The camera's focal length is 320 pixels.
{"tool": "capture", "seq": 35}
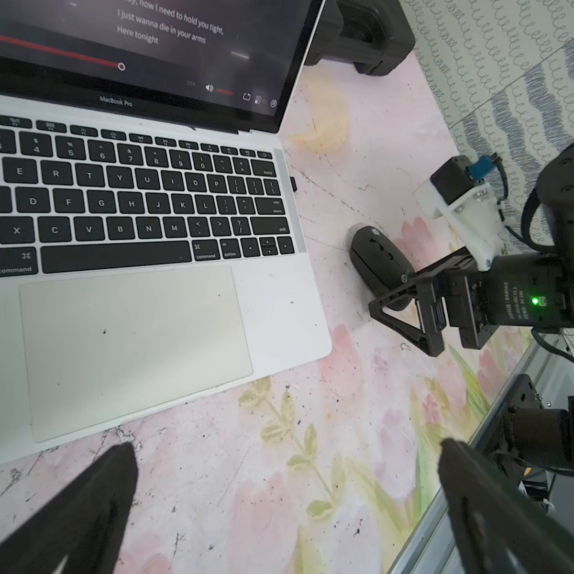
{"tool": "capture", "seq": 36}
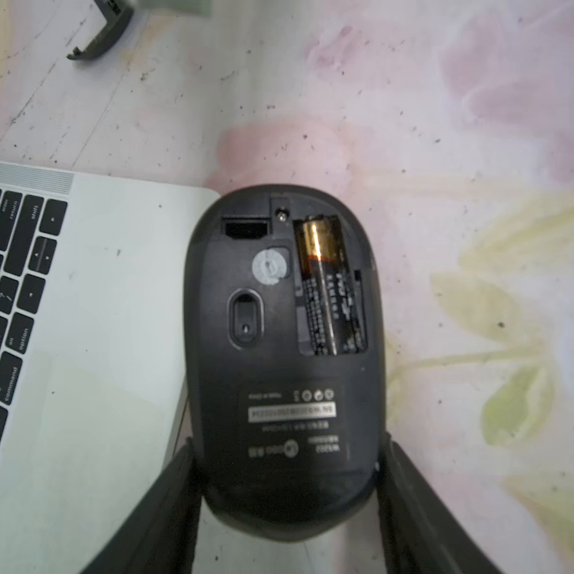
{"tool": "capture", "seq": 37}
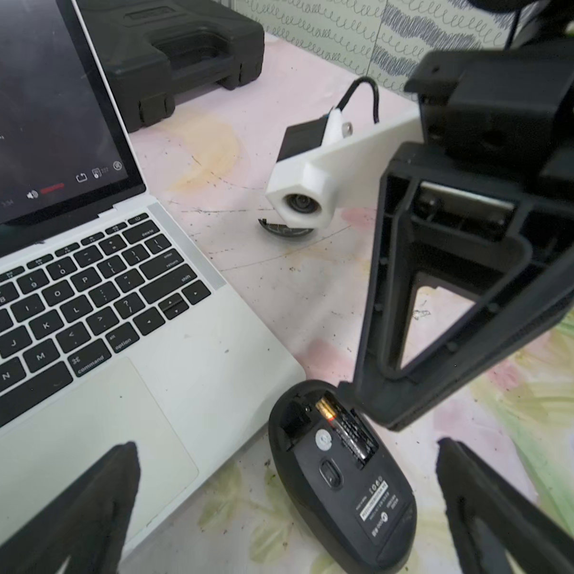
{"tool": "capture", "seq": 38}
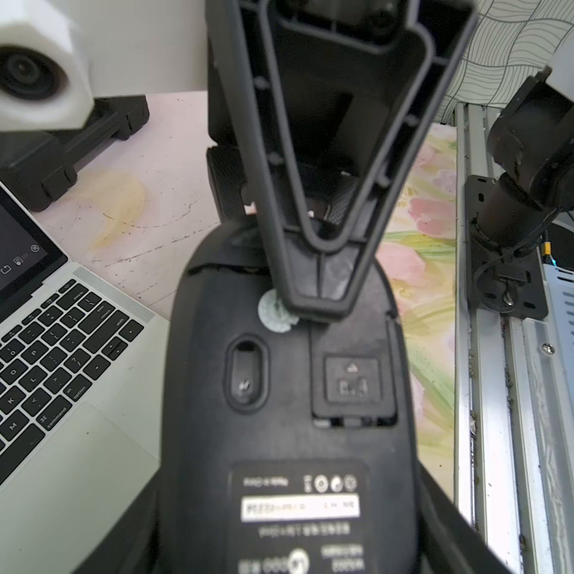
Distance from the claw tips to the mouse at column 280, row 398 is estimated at 0.038 metres.
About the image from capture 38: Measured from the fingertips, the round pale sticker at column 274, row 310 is 0.049 metres away.
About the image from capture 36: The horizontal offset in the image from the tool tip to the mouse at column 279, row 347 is 0.002 metres left.
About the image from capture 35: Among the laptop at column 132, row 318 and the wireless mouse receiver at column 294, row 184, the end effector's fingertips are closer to the laptop.
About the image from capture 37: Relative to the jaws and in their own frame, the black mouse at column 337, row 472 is 0.026 metres right, 0.075 metres down and 0.047 metres forward.
